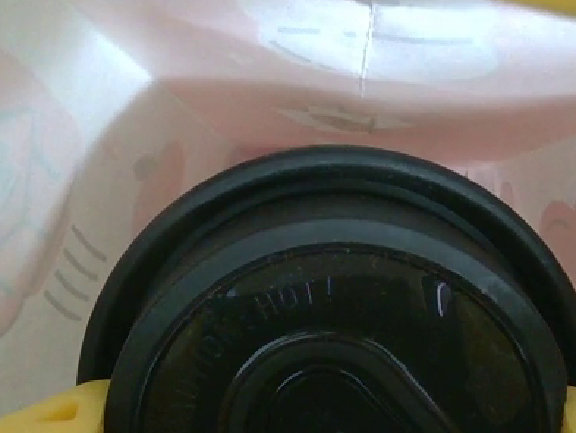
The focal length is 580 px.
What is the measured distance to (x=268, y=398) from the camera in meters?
0.082

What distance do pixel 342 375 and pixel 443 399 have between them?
0.015 m

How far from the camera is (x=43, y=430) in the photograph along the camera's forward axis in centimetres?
7.8

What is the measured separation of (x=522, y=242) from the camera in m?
0.093

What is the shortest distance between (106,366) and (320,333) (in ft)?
0.130

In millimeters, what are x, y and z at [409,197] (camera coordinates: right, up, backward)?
(20, 3, -93)

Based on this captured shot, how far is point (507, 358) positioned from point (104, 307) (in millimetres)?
64

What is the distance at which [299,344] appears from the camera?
81 millimetres

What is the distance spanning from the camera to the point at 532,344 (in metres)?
0.079

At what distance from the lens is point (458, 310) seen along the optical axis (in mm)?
81

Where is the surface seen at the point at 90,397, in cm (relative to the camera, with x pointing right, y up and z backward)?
(-2.9, -2.7, -8.8)

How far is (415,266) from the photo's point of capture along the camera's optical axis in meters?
0.080

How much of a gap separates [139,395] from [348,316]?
31 mm

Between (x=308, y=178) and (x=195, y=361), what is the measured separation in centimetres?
3.3

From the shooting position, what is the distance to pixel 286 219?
8.3 cm

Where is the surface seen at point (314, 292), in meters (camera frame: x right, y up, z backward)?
(0.004, -0.011, -0.082)

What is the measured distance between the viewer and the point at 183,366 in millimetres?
83
